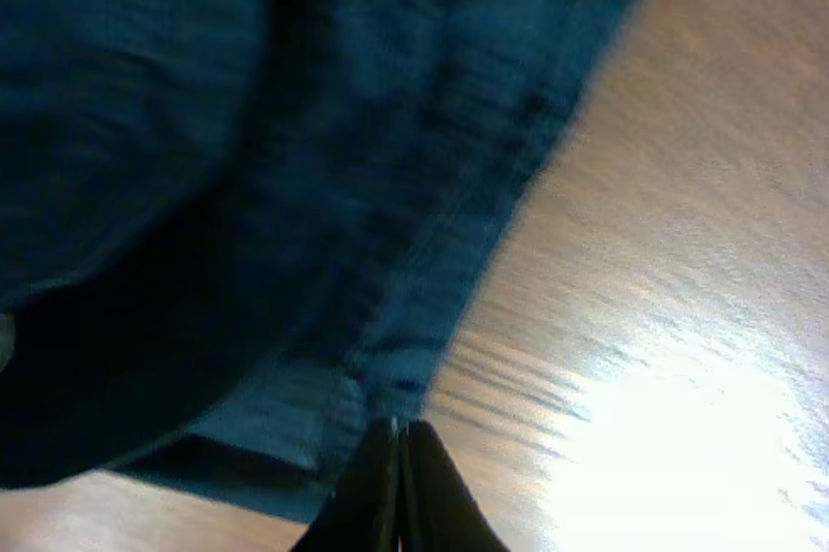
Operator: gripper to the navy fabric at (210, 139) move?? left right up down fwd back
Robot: Left by 2.4 in / up by 1.1 in / forward by 4.1 in.
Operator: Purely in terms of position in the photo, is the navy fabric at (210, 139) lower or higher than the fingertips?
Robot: Higher.
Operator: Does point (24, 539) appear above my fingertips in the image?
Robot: No.
